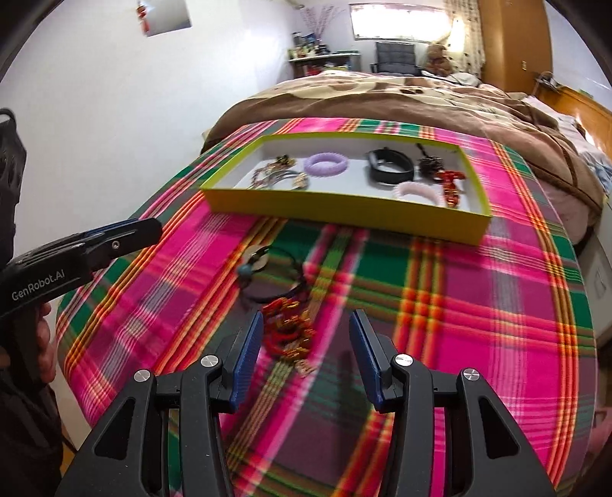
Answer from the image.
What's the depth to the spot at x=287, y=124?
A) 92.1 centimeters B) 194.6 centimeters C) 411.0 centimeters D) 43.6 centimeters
D)
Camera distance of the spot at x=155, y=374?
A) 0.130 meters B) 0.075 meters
A)
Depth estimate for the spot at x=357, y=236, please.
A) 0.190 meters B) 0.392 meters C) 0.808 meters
A)
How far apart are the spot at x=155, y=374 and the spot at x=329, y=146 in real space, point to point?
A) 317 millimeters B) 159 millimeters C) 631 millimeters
A)
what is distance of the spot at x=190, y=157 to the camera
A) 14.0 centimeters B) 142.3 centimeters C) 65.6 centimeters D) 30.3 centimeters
B)
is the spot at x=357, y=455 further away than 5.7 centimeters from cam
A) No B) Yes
B)
